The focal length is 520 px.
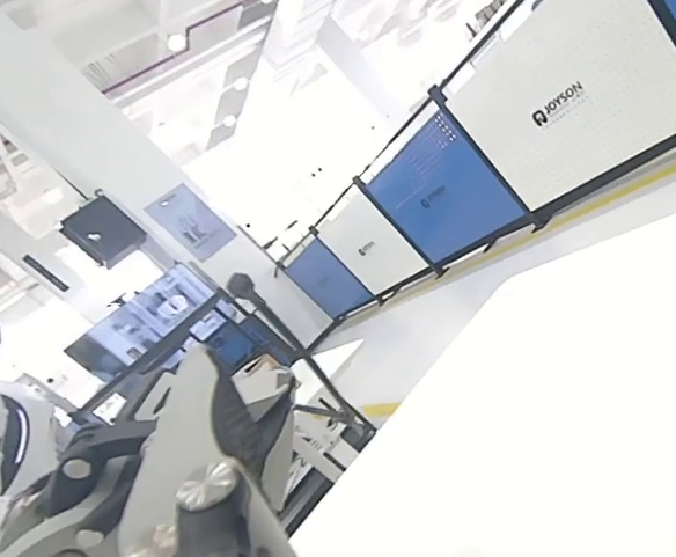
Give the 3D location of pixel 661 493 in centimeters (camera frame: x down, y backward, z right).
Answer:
(12.5, -24.8, 18.0)

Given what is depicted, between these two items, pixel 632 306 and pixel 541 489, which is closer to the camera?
pixel 541 489

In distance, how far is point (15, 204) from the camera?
5307mm

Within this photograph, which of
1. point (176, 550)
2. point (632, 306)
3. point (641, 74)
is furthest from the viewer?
point (641, 74)

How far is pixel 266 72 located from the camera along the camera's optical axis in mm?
5722

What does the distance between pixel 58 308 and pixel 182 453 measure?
5.49 meters

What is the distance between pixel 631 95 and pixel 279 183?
14.186ft

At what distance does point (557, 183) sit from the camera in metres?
2.20

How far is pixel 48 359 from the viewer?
5076 mm

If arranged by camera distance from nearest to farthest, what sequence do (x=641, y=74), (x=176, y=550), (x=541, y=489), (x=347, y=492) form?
(x=176, y=550), (x=541, y=489), (x=347, y=492), (x=641, y=74)

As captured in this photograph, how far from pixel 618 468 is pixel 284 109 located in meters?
5.82

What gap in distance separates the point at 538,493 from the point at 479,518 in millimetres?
57

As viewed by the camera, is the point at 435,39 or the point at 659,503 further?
the point at 435,39

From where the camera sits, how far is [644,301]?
1.326 ft

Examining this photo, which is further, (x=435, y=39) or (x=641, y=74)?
(x=435, y=39)

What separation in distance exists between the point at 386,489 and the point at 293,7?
5671mm

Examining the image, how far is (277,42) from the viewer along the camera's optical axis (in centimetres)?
563.0

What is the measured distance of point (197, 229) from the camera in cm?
401.7

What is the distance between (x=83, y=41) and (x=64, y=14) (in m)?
0.23

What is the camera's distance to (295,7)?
5.49 m

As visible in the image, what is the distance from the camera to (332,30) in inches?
220.93

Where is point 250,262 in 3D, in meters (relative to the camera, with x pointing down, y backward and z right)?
(-0.100, -4.111, -0.532)

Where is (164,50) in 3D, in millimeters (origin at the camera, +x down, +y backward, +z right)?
(-1921, -5357, -1301)
